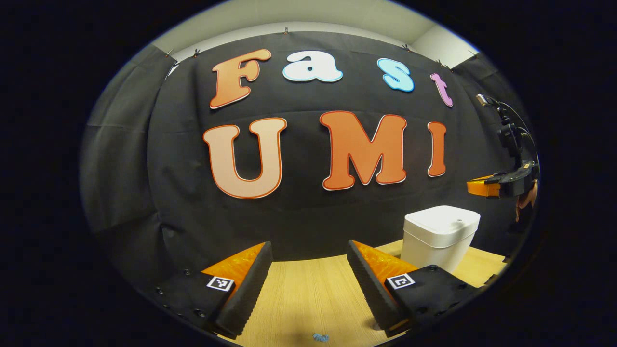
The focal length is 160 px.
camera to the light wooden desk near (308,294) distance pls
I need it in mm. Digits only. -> 384
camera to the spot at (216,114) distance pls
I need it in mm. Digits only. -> 466
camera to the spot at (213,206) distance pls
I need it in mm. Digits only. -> 521
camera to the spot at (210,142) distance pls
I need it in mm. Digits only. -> 485
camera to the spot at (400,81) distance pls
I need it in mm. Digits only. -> 482
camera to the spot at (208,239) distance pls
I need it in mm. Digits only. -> 504
